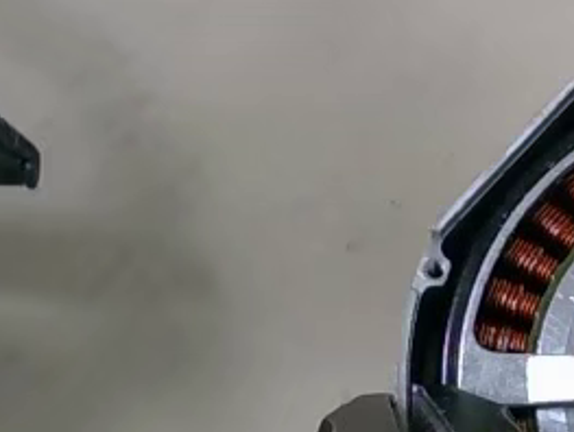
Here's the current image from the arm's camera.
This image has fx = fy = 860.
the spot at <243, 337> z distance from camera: 16 cm.
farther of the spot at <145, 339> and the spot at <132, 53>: The spot at <132, 53>.
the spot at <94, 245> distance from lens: 17 cm.
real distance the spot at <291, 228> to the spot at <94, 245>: 4 cm.
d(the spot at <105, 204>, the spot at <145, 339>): 3 cm.
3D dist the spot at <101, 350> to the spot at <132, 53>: 7 cm.
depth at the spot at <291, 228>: 17 cm.
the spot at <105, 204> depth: 17 cm.
